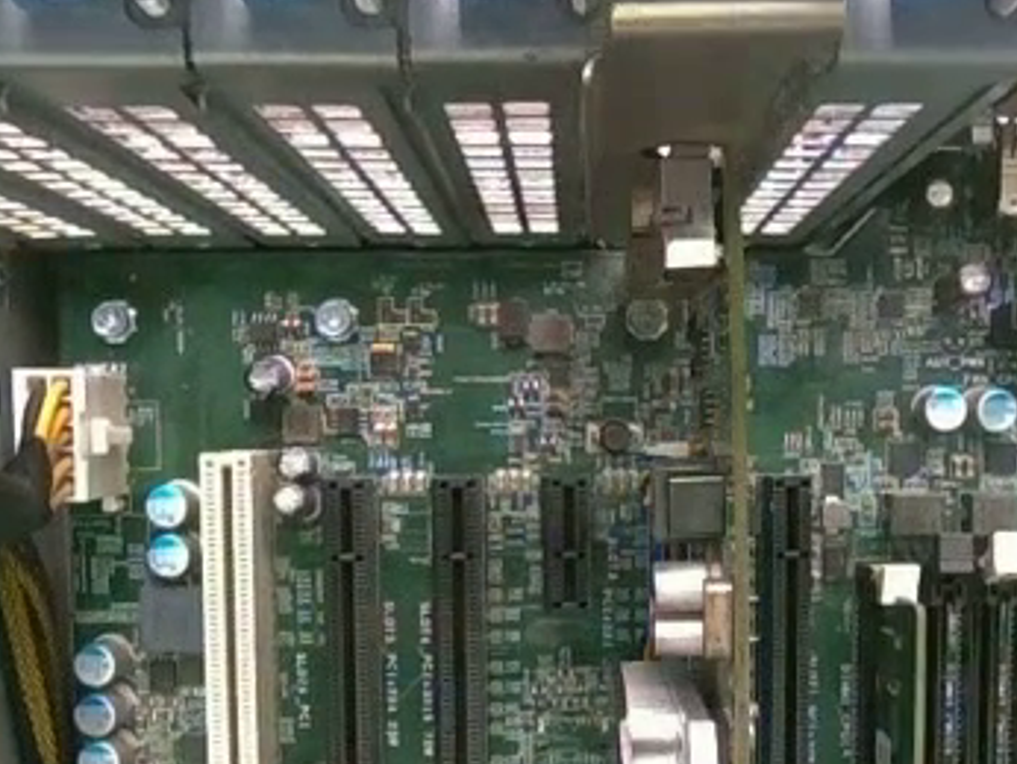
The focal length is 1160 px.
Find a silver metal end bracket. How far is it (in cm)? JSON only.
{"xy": [683, 13], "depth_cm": 10.2}
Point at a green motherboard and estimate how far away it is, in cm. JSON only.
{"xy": [551, 409], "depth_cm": 22.0}
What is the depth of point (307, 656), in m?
0.221
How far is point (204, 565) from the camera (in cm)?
20.7
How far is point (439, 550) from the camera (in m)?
0.218
